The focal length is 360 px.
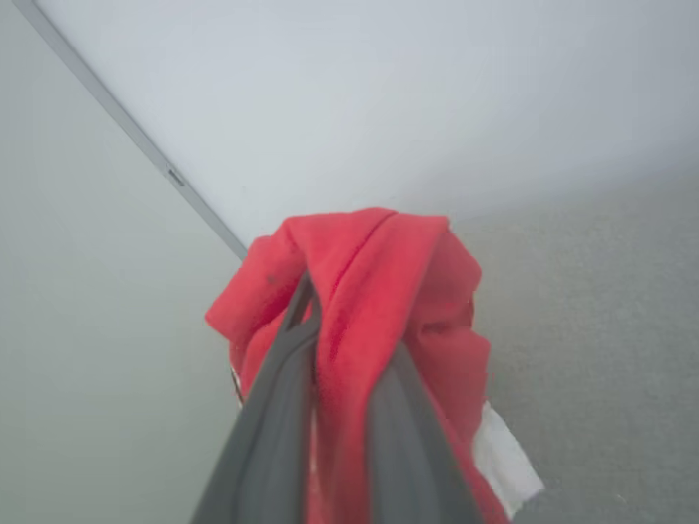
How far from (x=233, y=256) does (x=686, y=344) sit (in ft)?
2.117

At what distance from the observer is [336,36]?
0.421m

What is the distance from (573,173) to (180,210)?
23.98 inches

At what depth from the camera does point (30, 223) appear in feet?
1.479

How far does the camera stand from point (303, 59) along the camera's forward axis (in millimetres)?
449

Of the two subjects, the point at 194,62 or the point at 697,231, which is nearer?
the point at 697,231

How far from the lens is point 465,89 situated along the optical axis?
43.1 centimetres

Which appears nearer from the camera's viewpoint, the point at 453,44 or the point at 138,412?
the point at 453,44

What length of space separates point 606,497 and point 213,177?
0.639m

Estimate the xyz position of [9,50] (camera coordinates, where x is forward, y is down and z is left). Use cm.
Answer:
(44.9, -28.8, 46.5)

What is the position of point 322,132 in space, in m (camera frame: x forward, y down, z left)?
(0.514, -0.191, 0.040)

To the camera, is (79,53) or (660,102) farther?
(79,53)

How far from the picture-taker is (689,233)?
0.958 ft

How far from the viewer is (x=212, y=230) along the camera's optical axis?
65.5 cm

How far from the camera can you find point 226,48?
460 mm

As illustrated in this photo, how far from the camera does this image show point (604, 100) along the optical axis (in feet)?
1.321

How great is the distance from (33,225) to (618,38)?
0.736 metres

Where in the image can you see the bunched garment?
[382, 263]
